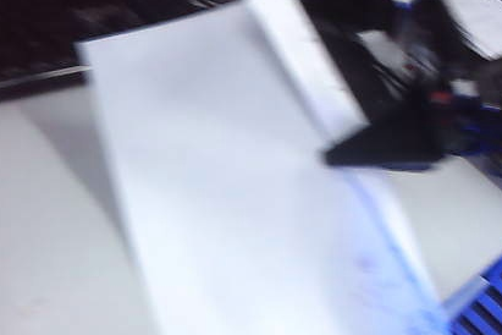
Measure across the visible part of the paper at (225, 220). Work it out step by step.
Physical size ≈ 16.6 cm
Edge pixels: (133, 254), (366, 169)
Size in pixels = √((366 - 133)² + (254 - 169)²) = 248 px
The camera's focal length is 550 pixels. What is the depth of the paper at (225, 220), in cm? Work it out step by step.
Depth = focal length · physical size / size in pixels = 550 · 16.6 / 248 = 36.8 cm
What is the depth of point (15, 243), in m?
0.345
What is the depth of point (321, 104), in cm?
37.1
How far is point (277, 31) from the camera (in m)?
0.373
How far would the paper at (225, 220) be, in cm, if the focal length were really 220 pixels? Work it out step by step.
Depth = focal length · physical size / size in pixels = 220 · 16.6 / 248 = 14.7 cm
